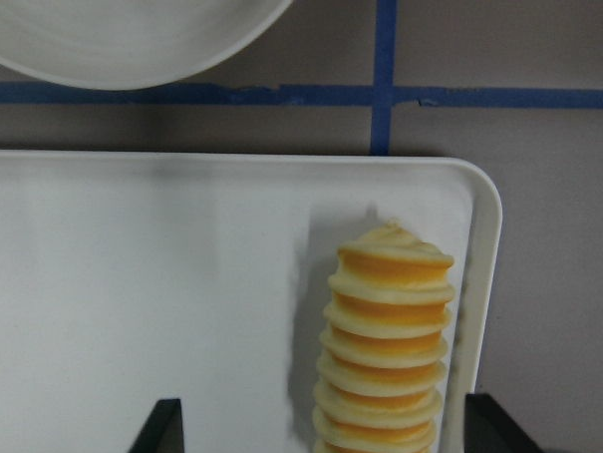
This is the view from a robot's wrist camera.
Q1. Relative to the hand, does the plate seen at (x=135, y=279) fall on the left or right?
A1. Left.

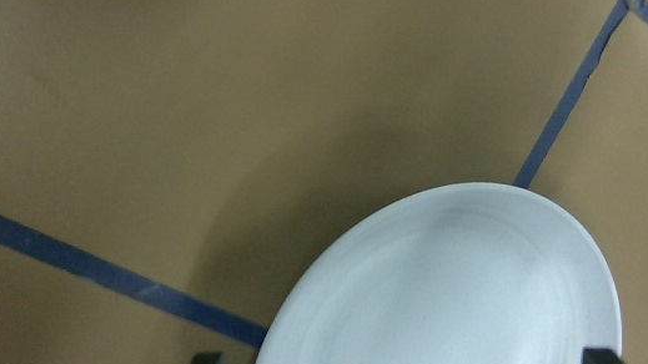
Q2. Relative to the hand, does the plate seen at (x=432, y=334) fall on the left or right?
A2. Right.

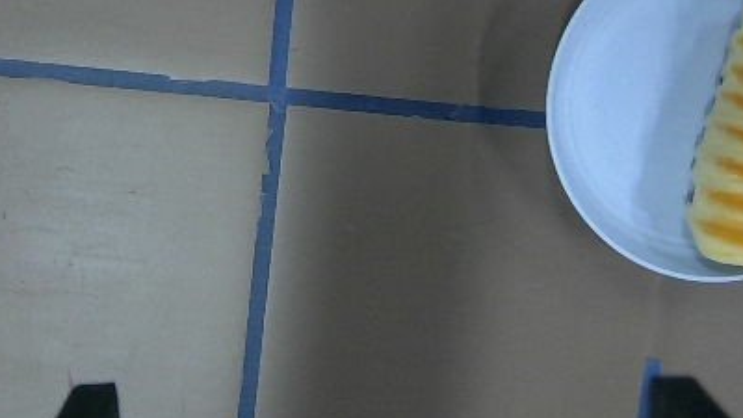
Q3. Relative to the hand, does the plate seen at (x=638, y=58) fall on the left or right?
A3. Right.

